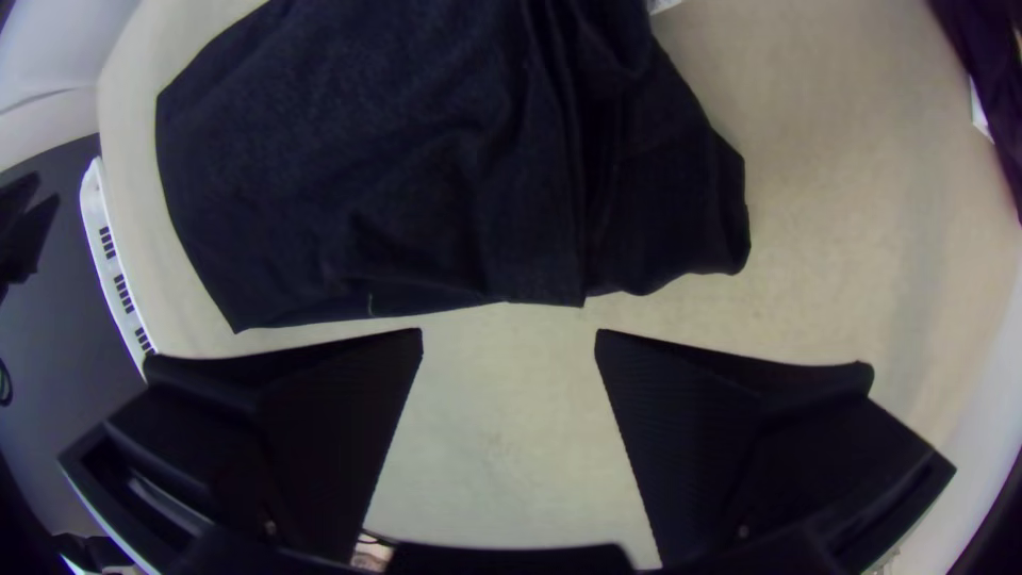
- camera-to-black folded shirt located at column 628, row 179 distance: 131 millimeters
